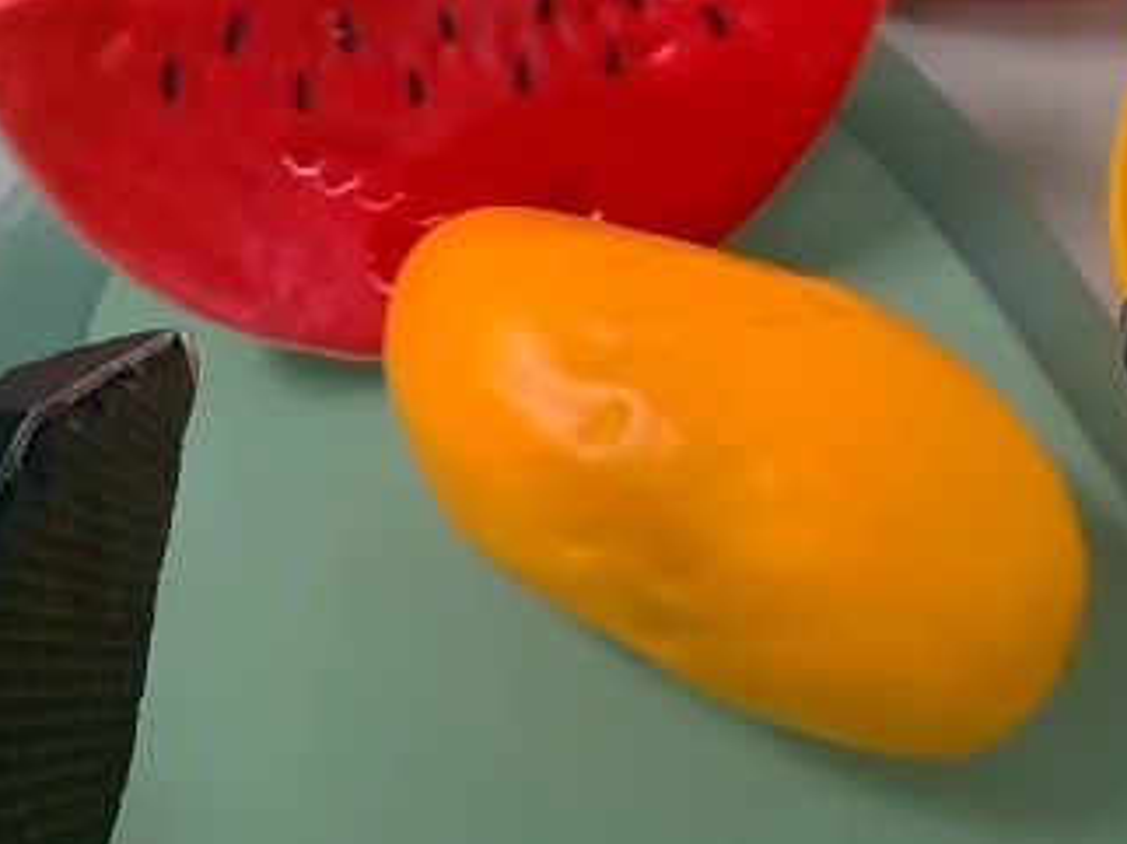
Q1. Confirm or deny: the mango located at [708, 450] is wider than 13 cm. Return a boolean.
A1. False

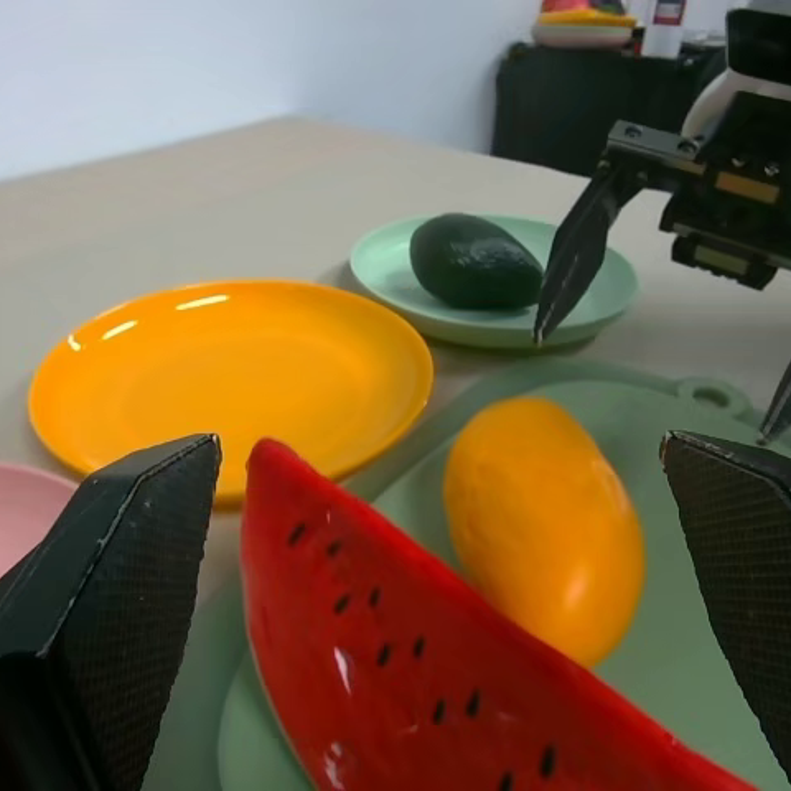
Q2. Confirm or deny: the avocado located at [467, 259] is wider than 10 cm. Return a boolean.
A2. False

